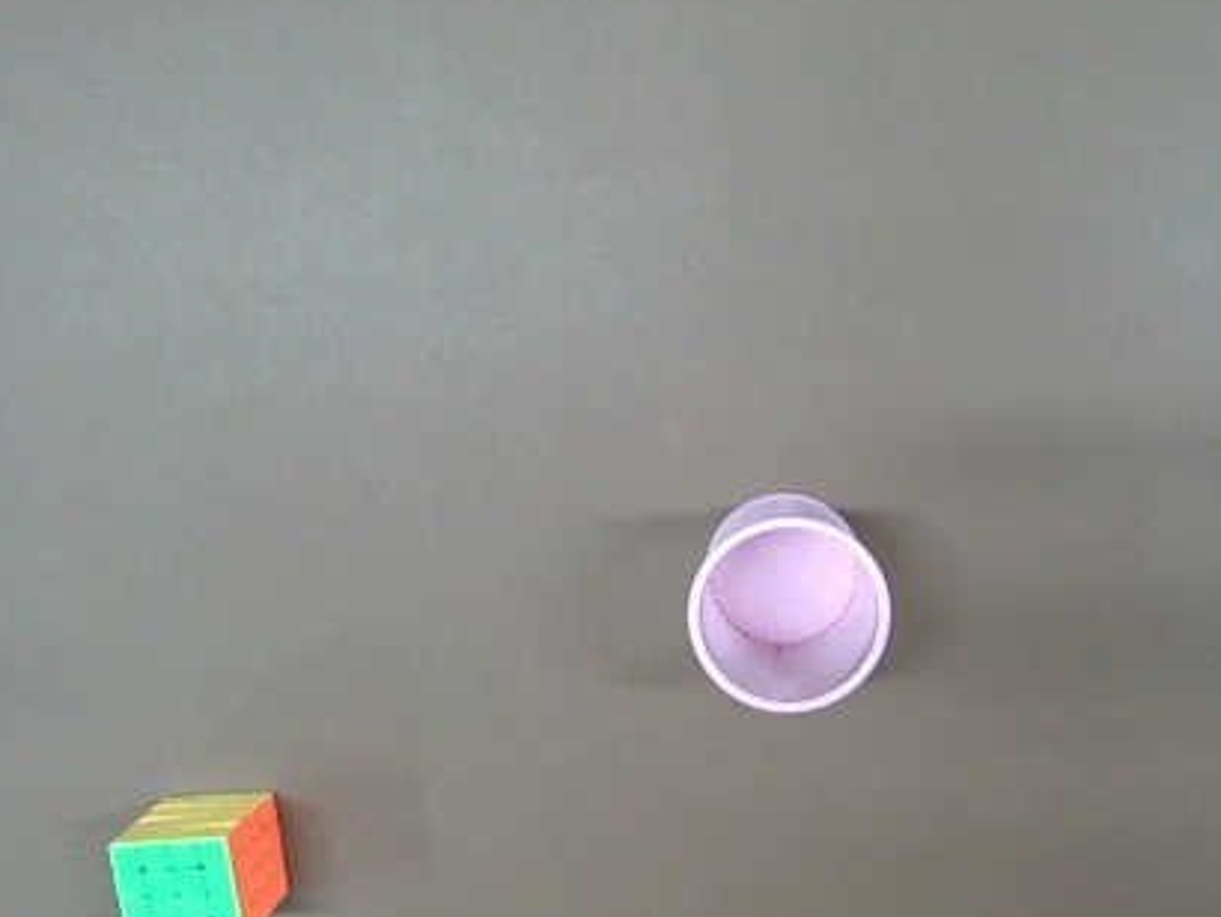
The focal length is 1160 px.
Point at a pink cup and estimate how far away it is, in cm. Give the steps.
Pixel: (787, 590)
Edge pixels: (714, 537), (859, 682)
Apparent size = √((859 - 714)² + (682 - 537)²) = 205 px
Real size ≈ 9.5 cm
Distance from the camera = focal length · real size / apparent size = 1160 · 9.5 / 205 = 53.8 cm
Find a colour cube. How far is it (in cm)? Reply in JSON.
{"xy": [198, 870], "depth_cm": 57.1}
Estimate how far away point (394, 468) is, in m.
0.59
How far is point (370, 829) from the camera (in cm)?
63.0
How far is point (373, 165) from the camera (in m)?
0.56
